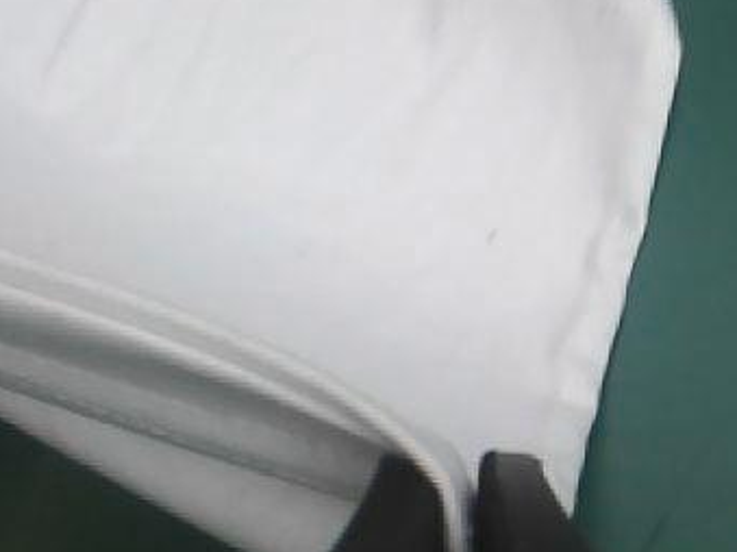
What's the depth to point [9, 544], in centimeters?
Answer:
Approximately 31.0 centimeters.
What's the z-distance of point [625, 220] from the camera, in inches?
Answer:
About 11.8 inches from the camera.
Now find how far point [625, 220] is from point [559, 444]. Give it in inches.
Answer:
Roughly 2.7 inches in a straight line.
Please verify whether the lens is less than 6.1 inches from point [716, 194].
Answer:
nope
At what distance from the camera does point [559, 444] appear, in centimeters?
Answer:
Roughly 27.2 centimeters from the viewpoint.
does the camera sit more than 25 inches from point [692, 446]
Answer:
nope
